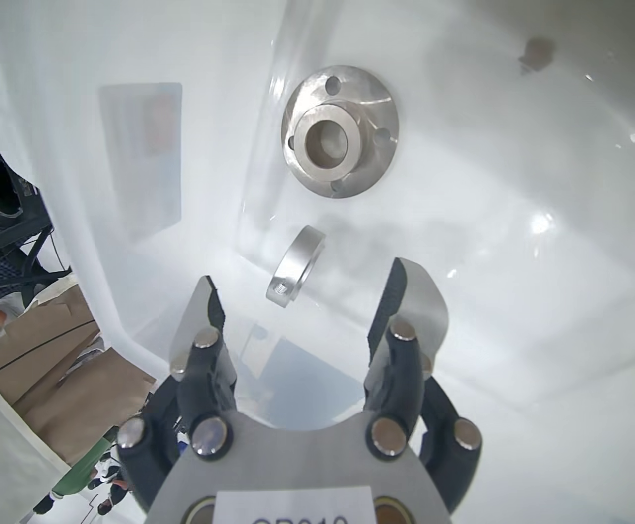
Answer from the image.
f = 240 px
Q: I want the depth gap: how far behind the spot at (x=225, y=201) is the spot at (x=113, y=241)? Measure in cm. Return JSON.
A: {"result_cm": 7.4}
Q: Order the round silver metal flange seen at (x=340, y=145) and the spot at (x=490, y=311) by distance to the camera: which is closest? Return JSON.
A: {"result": "round silver metal flange seen at (x=340, y=145)"}
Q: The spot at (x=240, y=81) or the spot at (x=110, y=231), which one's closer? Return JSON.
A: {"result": "spot at (x=240, y=81)"}
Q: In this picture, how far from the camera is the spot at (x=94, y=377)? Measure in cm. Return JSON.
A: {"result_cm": 59.3}
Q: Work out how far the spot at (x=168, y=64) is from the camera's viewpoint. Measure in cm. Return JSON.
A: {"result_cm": 13.7}
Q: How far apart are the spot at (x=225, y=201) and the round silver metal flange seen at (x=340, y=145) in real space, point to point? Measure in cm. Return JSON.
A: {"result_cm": 9.6}
